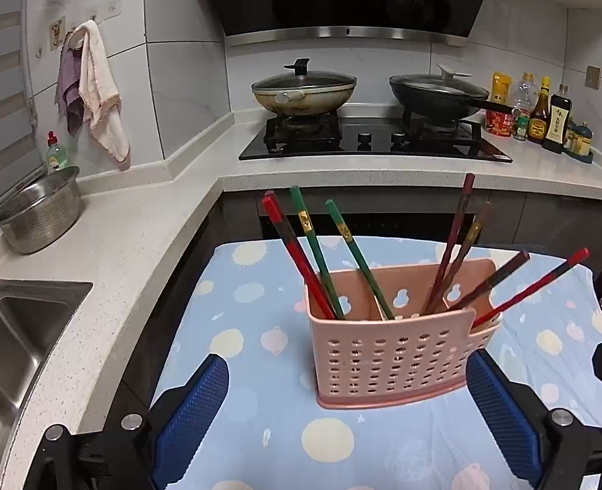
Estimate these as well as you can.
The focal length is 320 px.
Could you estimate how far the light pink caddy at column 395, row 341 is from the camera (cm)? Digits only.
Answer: 24.0
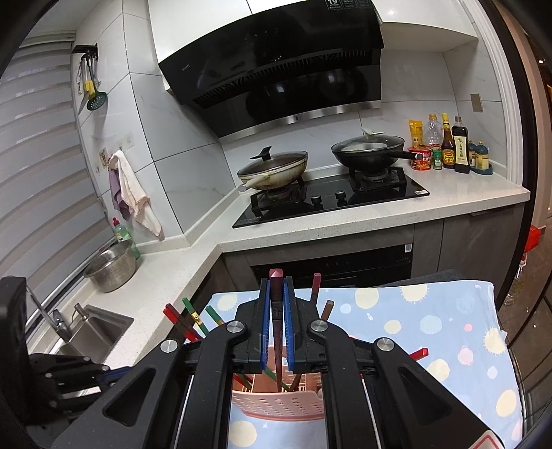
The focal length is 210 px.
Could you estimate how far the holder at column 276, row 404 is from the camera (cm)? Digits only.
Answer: 19.5
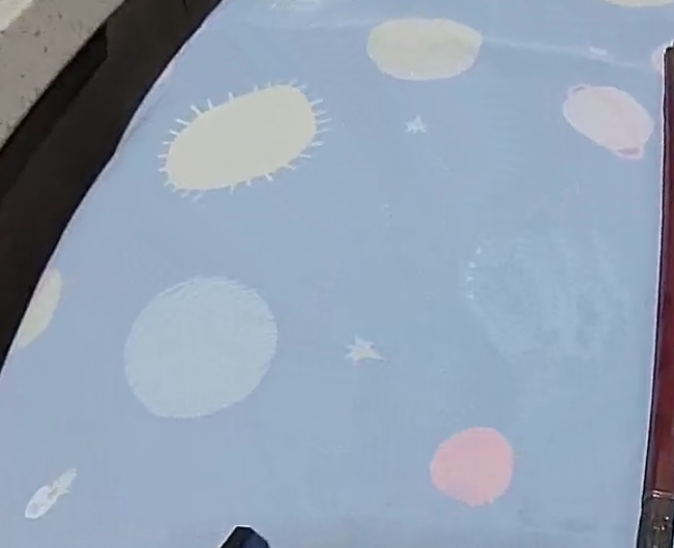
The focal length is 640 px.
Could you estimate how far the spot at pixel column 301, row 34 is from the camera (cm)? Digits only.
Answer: 28.6
